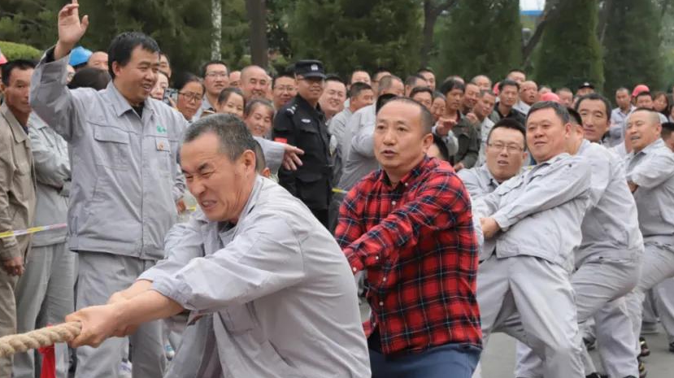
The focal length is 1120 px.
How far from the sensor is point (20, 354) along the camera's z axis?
21.9ft

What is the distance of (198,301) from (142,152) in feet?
7.66

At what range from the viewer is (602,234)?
7.02 metres

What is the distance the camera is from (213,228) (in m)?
3.93

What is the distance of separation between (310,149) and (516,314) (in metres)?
3.12

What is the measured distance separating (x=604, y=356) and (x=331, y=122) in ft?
12.0

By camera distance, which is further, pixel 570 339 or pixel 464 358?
pixel 570 339

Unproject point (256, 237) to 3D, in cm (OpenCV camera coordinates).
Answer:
(-25, 15, 356)

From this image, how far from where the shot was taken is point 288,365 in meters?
3.75

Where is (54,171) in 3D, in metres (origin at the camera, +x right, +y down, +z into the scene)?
(-1.71, -0.11, 6.86)

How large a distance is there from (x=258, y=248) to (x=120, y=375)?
13.8 ft

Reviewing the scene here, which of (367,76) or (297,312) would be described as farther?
(367,76)

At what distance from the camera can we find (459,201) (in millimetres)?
4841

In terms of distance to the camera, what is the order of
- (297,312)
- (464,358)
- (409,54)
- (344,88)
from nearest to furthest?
(297,312)
(464,358)
(344,88)
(409,54)

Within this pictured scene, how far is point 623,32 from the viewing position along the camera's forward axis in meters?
35.0

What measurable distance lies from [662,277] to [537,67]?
2090cm

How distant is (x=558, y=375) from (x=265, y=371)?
247cm

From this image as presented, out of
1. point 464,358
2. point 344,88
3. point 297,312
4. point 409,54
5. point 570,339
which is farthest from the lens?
point 409,54

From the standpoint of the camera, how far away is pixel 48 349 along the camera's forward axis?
3255mm

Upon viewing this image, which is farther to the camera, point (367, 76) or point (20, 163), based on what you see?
point (367, 76)

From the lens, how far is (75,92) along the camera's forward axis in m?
5.55

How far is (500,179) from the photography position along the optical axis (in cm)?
676

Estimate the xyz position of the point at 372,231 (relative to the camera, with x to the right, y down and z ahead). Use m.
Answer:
(0.15, 0.17, 4.64)
